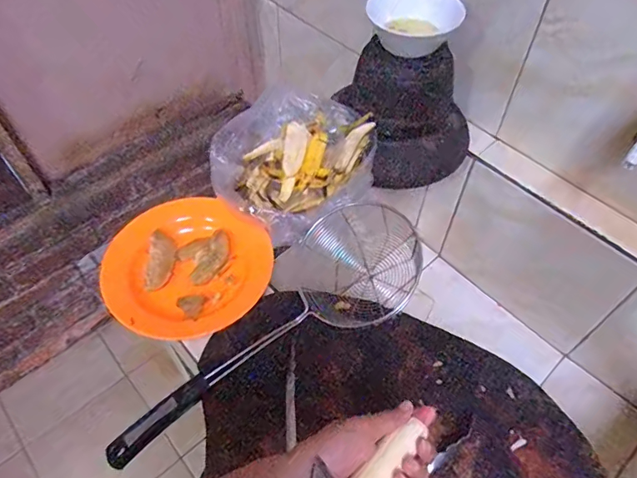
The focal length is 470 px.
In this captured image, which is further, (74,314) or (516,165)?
(74,314)

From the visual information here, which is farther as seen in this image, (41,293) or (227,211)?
(41,293)

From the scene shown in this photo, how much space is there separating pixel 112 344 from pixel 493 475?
3.798 ft

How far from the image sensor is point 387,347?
53.9 centimetres

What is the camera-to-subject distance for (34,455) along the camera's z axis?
1202 mm

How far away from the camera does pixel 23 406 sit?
1237mm

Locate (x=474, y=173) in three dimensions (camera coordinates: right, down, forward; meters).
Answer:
(0.267, -0.112, 0.803)

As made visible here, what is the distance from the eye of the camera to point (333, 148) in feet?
2.150

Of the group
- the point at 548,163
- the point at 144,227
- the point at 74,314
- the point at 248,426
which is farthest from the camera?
the point at 74,314

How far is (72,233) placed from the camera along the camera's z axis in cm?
115.2

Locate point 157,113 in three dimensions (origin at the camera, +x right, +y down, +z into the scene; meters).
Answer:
(-0.402, -0.311, 1.171)

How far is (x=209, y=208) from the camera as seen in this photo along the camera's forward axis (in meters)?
0.639

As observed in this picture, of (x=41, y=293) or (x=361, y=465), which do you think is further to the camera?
(x=41, y=293)

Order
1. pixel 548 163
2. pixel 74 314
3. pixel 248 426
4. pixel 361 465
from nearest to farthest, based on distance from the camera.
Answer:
pixel 361 465 < pixel 248 426 < pixel 548 163 < pixel 74 314

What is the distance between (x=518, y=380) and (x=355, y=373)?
0.179 metres

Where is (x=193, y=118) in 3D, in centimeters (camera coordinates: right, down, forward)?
(-32.5, -31.4, 122.0)

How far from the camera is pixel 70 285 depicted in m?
1.224

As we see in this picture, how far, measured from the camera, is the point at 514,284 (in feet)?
2.777

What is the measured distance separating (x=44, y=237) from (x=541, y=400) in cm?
109.6

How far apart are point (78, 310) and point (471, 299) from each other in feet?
3.396

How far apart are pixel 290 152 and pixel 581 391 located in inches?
25.28

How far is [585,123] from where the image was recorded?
66.1 cm

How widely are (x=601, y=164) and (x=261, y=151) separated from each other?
1.576ft
